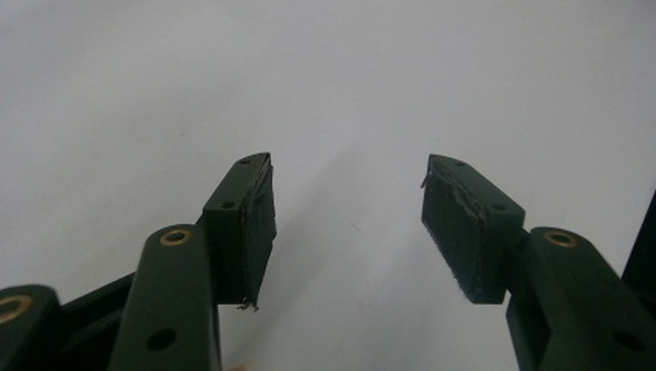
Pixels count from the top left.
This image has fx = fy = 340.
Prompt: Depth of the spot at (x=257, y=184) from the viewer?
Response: I'd say 8.8 cm.

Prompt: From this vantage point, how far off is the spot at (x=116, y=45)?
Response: Depth: 16.2 cm.

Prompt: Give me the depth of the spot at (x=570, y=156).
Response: Approximately 17.8 cm.

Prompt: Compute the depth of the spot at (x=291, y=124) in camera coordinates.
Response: That's 16.0 cm.

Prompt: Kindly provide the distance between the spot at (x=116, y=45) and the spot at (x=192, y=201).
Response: Around 9.2 cm.

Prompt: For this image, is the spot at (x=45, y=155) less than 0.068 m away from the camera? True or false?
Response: false

